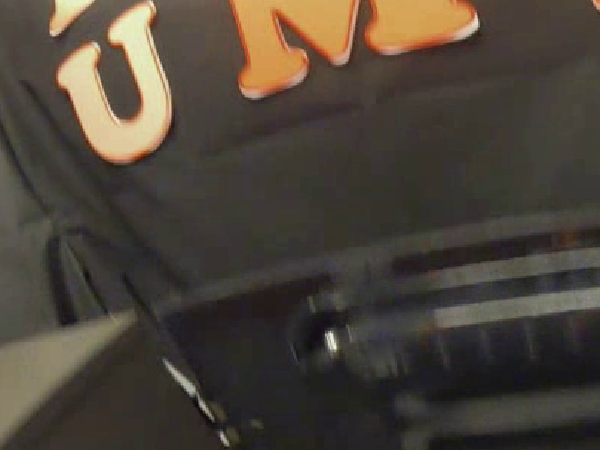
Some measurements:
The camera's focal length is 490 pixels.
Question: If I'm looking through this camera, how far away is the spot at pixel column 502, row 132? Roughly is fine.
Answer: That's 63 cm.

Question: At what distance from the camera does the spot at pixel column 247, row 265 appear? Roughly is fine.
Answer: It's roughly 96 cm from the lens.

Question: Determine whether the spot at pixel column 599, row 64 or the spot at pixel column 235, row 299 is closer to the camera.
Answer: The spot at pixel column 235, row 299 is the nearer one.

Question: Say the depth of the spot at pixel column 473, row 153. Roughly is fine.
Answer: Approximately 67 cm.

